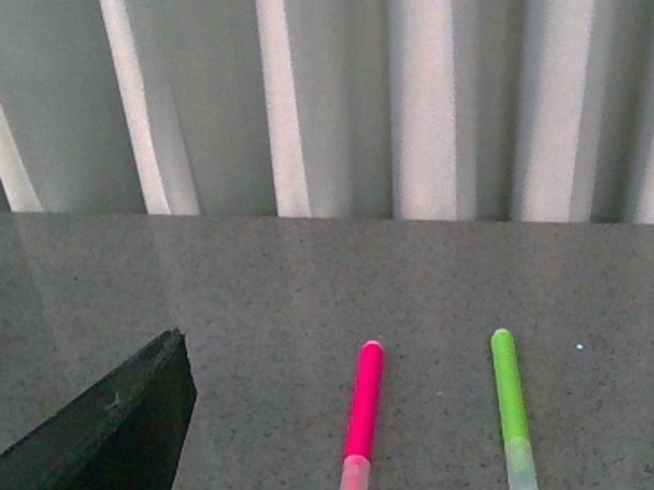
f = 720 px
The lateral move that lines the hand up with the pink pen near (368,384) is 4 centimeters to the left.
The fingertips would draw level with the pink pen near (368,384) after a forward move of 26 centimeters.
